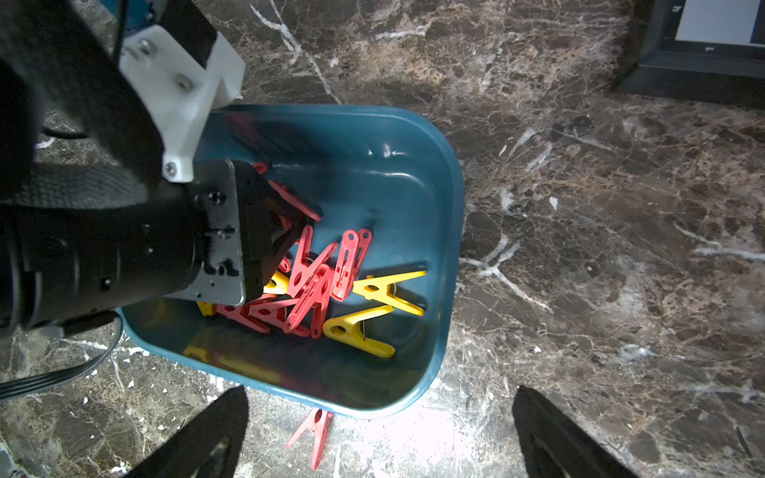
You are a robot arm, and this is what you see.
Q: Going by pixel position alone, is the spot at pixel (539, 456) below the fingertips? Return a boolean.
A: True
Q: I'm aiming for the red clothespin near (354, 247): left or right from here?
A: left
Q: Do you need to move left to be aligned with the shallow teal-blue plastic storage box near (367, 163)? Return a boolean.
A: True
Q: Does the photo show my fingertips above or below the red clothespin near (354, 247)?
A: Below
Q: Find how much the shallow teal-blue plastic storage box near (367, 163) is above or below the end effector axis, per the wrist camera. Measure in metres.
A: up 0.047
